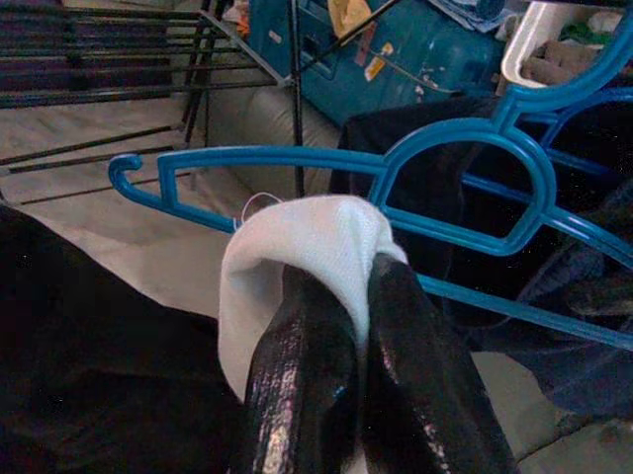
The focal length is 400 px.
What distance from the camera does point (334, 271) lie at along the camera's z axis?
0.219 ft

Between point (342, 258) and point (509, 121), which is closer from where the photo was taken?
point (342, 258)

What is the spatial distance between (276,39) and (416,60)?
14.23 inches

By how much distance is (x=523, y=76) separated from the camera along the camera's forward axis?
658 mm

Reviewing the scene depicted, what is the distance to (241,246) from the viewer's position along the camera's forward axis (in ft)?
0.28

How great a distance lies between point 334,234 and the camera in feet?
0.23

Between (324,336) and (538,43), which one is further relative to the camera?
(538,43)

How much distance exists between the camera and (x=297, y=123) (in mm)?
763

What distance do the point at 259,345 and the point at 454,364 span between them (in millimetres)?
31

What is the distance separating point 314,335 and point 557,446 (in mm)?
783

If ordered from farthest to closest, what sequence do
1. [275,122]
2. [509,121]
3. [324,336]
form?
[275,122] > [509,121] > [324,336]

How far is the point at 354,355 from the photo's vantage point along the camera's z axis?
0.202 ft

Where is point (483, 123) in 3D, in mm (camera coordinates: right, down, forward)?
(70, -48, 168)

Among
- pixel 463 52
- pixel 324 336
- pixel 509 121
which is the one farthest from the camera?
pixel 463 52

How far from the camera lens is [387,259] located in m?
0.07

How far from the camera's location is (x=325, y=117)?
0.85m

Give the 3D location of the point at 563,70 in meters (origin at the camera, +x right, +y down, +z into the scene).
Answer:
(0.393, -0.267, 0.632)

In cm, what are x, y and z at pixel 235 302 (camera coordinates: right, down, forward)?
(-2.0, 1.6, 9.5)

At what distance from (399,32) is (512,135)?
0.57m

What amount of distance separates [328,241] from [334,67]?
788 mm

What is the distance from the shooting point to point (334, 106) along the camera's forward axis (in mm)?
815

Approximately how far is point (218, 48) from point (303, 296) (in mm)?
873

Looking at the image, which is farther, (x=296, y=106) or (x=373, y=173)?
(x=296, y=106)
